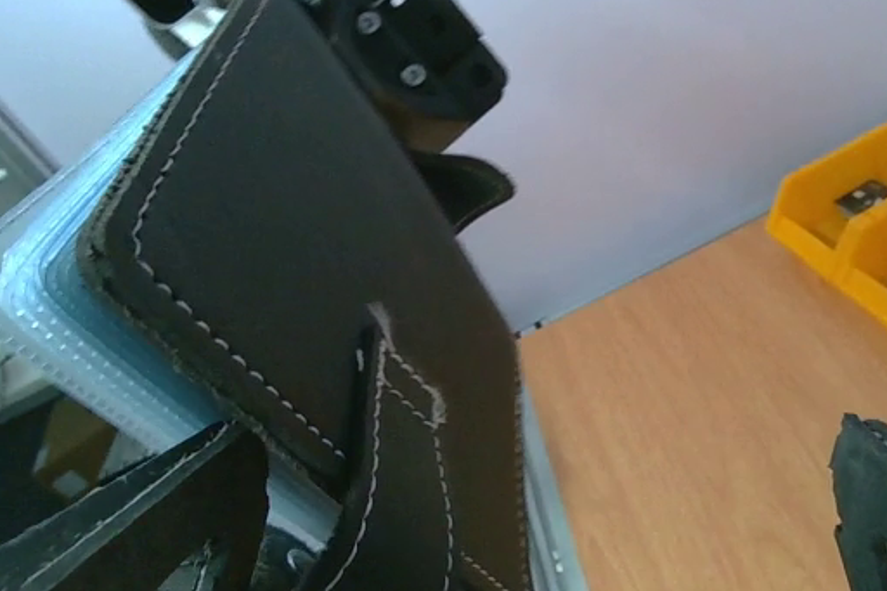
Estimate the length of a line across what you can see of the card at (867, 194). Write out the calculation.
True span ≈ 5.6 cm
Opposite edges: (843, 209), (885, 184)
Span in the image = √((885 - 843)² + (209 - 184)²) = 49 px
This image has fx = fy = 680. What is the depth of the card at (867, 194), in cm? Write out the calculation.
Distance from the camera = focal length × true span / span in the image = 680 × 5.6 / 49 = 77.7 cm
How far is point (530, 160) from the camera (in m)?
0.817
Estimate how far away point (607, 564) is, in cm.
56.4
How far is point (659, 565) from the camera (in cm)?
54.5
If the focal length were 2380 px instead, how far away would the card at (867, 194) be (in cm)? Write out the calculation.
Distance from the camera = focal length × true span / span in the image = 2380 × 5.6 / 49 = 272.0 cm
